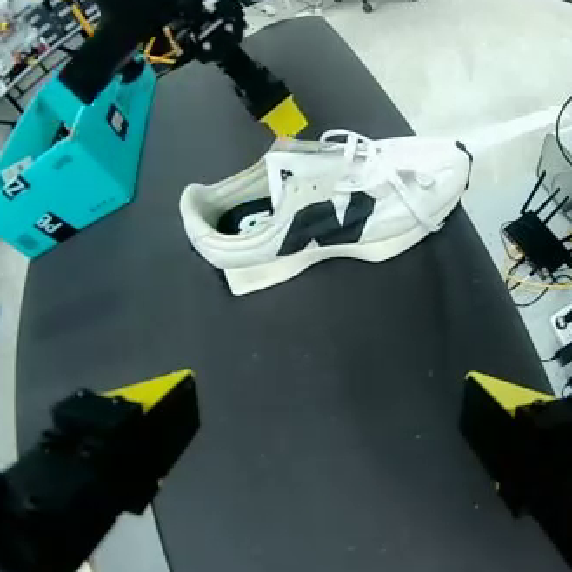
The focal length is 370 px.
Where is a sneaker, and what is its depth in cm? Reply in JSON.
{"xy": [334, 197], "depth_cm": 32.0}
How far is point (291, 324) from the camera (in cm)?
35.5
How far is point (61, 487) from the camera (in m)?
0.042
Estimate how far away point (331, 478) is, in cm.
27.4
